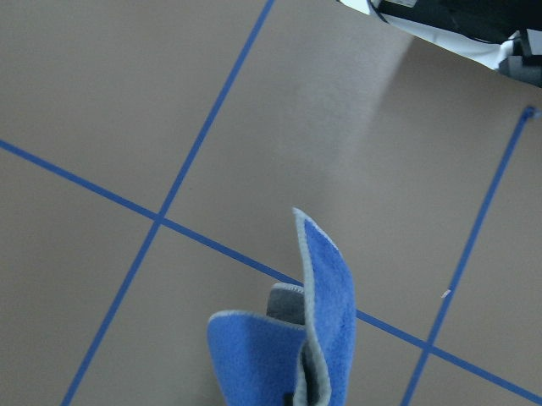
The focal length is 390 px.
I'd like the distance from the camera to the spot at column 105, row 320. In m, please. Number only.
0.527
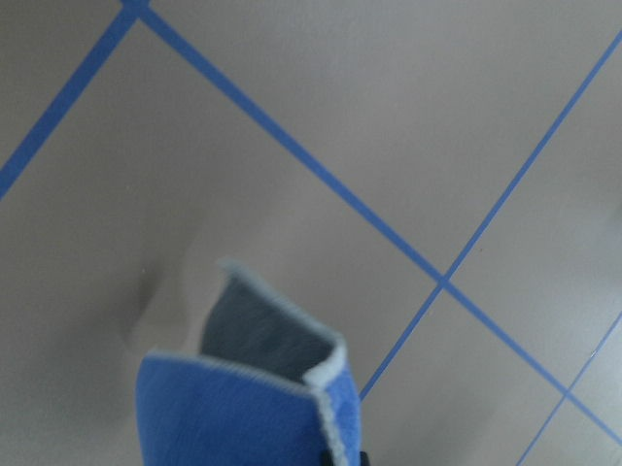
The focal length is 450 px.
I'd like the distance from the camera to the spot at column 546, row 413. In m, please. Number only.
0.732
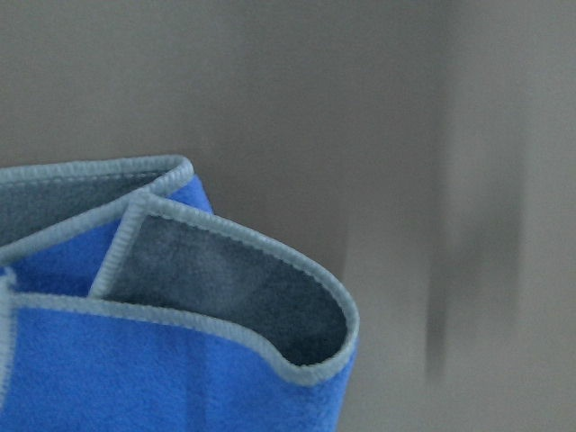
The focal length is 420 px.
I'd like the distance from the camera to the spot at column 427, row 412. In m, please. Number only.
0.183
